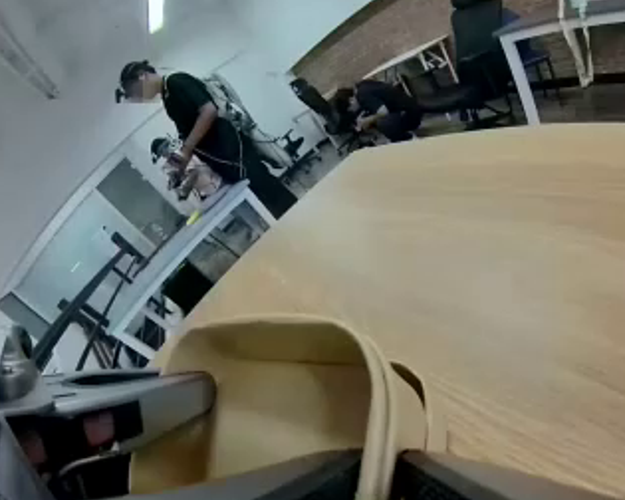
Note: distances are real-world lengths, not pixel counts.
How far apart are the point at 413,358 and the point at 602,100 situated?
251.8cm

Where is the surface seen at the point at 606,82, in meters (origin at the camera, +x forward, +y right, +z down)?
(1.506, 2.101, -1.436)

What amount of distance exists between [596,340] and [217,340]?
22.1cm

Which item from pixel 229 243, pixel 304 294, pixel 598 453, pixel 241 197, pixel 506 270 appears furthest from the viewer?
pixel 229 243

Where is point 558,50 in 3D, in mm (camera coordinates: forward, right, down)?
(1668, 1759, -1672)

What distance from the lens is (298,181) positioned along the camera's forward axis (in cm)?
431.2

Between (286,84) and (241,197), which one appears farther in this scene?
(286,84)

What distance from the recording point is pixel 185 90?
172.2cm

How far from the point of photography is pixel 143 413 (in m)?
0.14

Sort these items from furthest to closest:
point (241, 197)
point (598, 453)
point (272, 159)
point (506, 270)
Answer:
point (272, 159) → point (241, 197) → point (506, 270) → point (598, 453)

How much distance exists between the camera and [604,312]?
0.404 feet

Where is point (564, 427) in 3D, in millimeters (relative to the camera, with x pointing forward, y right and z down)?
(99, 126, 88)

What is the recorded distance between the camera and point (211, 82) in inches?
71.53

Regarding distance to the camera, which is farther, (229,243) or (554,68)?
(229,243)

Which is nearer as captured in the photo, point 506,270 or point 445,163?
point 506,270

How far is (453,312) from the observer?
0.21 meters

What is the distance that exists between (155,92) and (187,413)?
2.15 metres

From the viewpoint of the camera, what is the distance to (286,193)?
203.5cm

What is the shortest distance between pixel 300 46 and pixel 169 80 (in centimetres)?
296.8

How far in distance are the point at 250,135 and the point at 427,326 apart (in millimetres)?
1996

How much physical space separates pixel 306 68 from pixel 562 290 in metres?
5.00

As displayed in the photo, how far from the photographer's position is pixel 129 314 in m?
1.61

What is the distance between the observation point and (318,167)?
421.3cm
